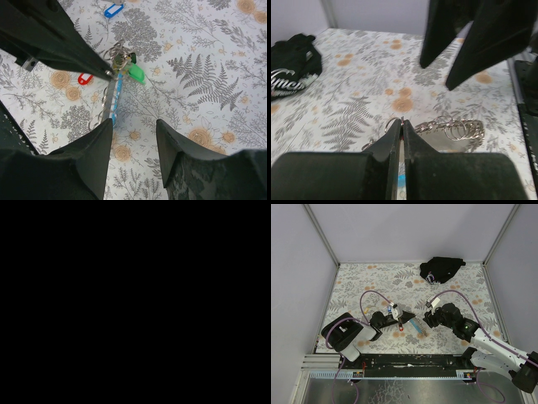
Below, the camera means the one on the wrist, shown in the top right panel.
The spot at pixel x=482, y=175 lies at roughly 3.1 centimetres from the camera.
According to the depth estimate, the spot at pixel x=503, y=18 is 11.7 centimetres from the camera.
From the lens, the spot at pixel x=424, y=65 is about 18.2 centimetres away.
